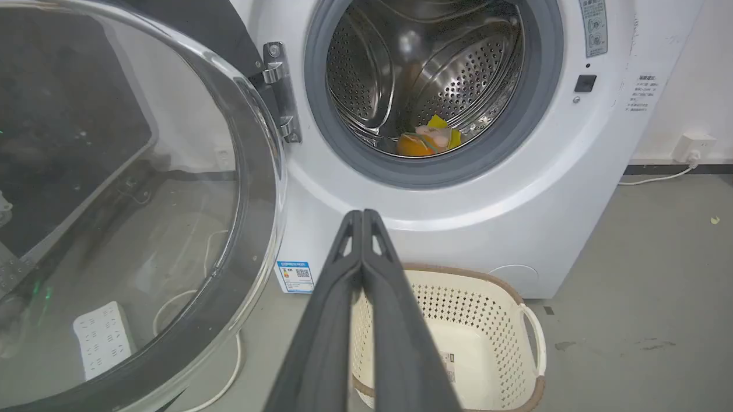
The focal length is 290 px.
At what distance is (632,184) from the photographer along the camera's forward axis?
37.46 inches

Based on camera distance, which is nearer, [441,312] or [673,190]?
[441,312]

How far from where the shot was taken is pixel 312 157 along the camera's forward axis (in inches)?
18.30

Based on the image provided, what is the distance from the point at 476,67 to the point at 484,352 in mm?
628

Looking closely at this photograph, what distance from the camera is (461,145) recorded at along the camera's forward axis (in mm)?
495

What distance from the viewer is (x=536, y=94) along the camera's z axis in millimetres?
377

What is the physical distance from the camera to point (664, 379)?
49.6 centimetres

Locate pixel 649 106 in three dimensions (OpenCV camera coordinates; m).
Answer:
(0.373, -0.131, 0.354)

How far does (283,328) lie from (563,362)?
1.884 ft

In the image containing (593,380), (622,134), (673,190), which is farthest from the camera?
(673,190)

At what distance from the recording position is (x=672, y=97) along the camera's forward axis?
827 mm

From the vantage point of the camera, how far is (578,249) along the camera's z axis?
0.517 meters

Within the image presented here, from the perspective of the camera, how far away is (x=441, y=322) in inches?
23.95

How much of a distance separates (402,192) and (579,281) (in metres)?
0.536

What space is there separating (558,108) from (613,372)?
0.511 meters

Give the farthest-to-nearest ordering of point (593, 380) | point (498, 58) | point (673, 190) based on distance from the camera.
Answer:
1. point (673, 190)
2. point (498, 58)
3. point (593, 380)

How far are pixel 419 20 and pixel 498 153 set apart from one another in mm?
408

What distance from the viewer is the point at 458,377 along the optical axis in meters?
0.525

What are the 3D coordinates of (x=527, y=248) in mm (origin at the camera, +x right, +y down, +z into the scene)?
(298, 79, 524)

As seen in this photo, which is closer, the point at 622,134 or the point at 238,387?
the point at 622,134

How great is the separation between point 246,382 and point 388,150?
0.587m

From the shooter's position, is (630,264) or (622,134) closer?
(622,134)

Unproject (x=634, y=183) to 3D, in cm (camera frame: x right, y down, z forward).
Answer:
(93.0, -7.7, 95.1)
